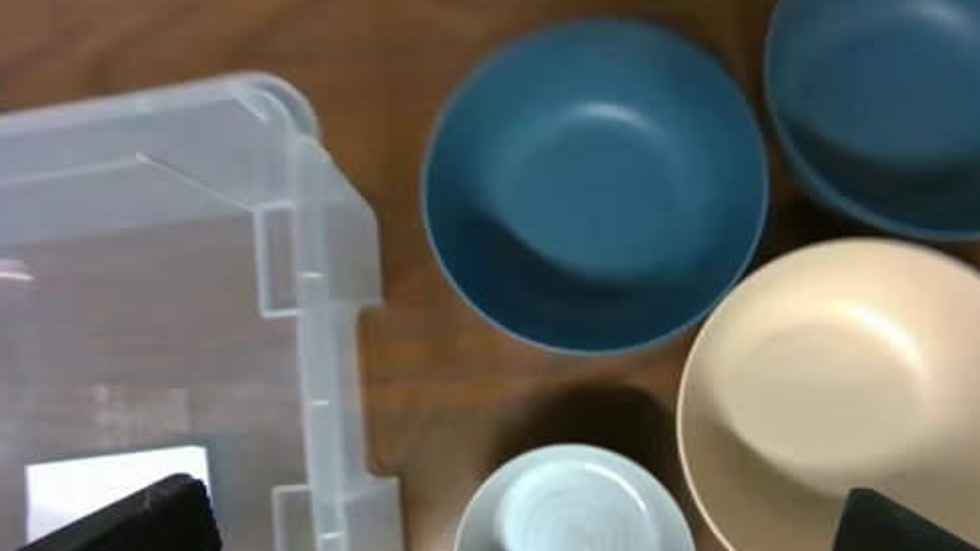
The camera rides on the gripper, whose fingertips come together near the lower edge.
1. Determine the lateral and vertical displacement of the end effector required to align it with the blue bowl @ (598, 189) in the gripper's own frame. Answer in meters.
Right 0.046 meters, then down 0.029 meters.
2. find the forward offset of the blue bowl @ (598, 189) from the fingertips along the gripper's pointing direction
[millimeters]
302 millimeters.
